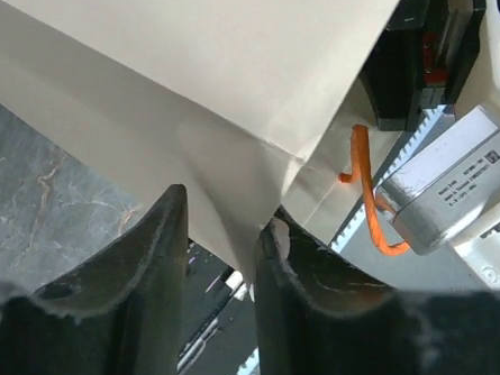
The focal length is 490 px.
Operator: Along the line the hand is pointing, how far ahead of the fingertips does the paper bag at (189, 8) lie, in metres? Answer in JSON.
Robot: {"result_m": 0.006}
